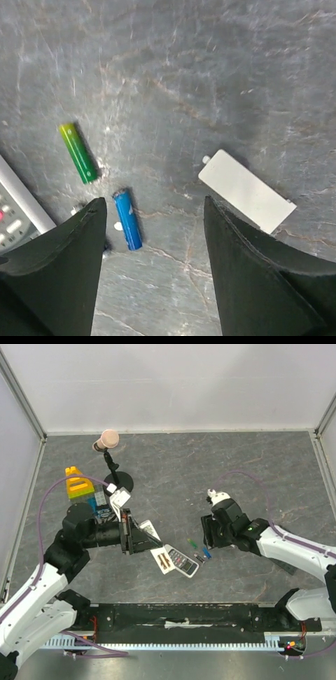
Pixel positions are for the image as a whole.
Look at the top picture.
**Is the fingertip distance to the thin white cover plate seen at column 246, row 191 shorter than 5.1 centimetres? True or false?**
false

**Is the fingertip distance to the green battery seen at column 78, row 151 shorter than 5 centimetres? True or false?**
false

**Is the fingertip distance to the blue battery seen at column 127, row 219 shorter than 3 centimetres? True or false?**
false

